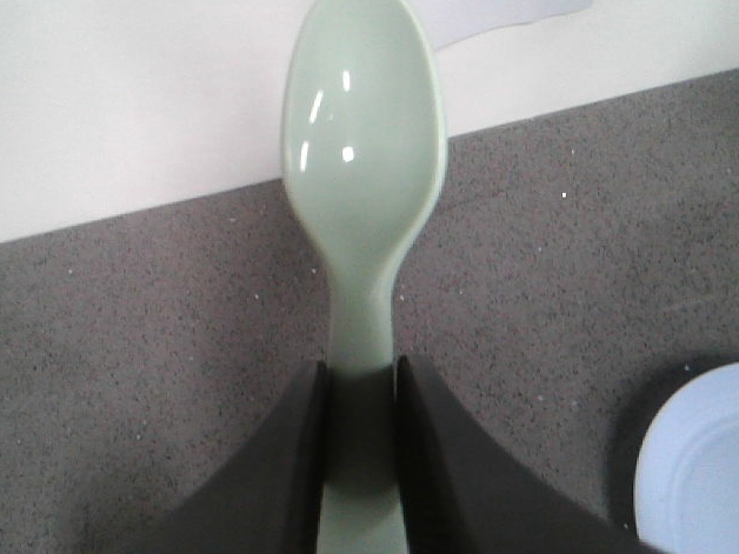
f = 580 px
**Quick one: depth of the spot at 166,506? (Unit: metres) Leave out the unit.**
0.395

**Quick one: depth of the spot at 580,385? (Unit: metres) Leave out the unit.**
0.427

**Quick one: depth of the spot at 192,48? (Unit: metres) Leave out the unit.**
0.414

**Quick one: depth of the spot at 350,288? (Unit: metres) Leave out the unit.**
0.120

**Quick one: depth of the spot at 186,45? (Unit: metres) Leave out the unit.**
0.411

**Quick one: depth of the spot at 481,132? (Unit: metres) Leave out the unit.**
0.551

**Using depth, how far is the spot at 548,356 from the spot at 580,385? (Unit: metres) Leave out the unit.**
0.029

